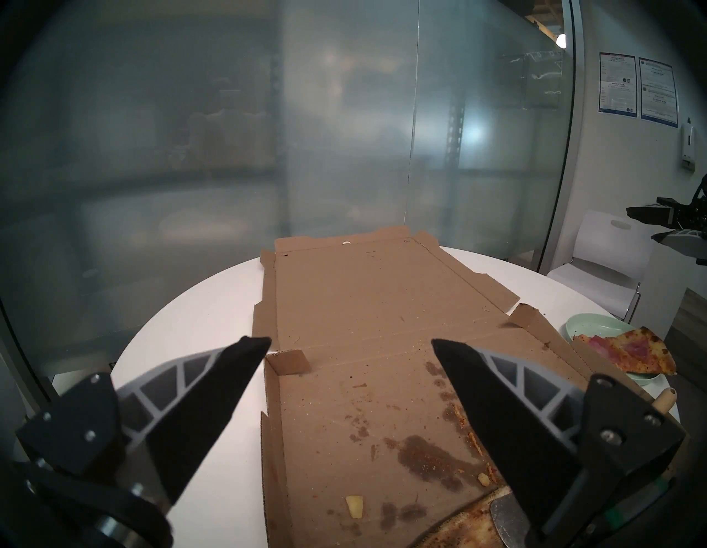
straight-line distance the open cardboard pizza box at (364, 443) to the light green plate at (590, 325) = 18.5 in
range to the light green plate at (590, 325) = 17.1 in
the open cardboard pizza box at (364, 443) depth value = 10.2 in
